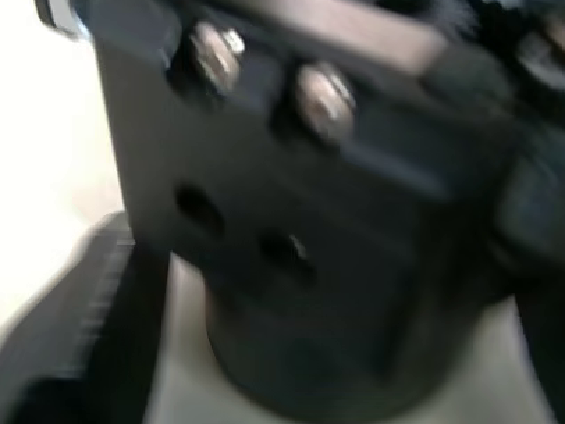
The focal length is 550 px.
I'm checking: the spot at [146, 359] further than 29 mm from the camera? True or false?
true
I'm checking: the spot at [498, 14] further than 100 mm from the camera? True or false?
false
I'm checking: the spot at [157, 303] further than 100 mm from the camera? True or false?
false
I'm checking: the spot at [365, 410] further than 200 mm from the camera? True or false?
false
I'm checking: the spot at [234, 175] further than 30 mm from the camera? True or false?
true
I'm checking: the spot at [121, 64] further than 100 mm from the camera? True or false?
false
